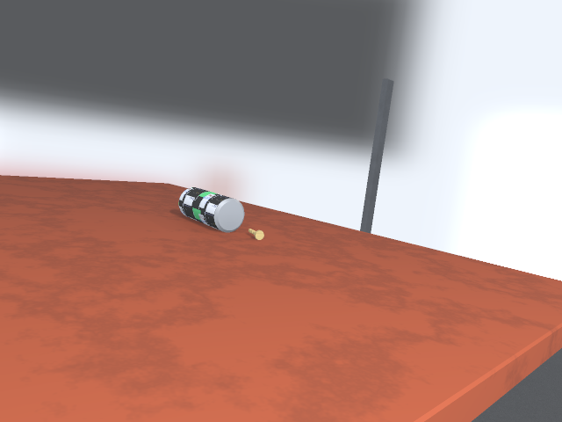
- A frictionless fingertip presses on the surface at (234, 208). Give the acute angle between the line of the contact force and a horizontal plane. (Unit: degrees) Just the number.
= 0
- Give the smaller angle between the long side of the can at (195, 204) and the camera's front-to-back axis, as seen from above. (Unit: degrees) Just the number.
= 38
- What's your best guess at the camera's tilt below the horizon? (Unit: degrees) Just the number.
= 7
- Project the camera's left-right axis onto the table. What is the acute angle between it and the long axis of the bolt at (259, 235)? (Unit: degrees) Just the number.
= 62
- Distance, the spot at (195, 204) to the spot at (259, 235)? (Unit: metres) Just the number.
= 0.130
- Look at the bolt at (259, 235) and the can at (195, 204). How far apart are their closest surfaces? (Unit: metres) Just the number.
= 0.017
